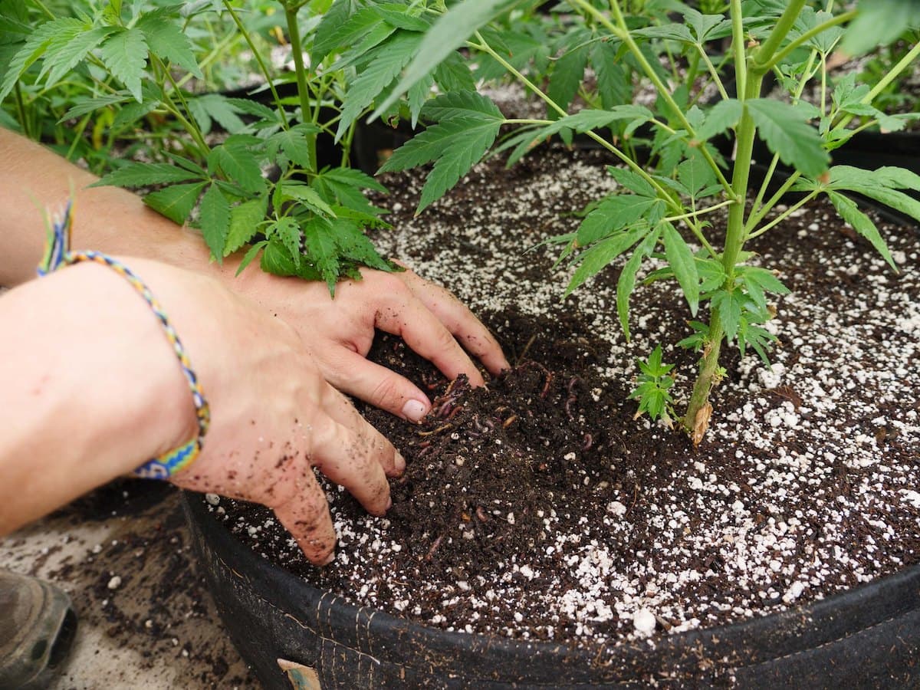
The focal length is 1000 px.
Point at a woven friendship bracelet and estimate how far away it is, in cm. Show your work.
Pixel: (202, 409)
Edge pixels: (64, 212), (196, 455)
Size in pixels = √((196 − 64)² + (455 − 212)²) = 277 px
True size ≈ 7.5 cm
Depth = focal length × true size / size in pixels = 1000 × 7.5 / 277 = 27.1 cm
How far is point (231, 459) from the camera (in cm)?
28.4
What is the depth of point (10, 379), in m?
0.244
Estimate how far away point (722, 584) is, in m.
0.329
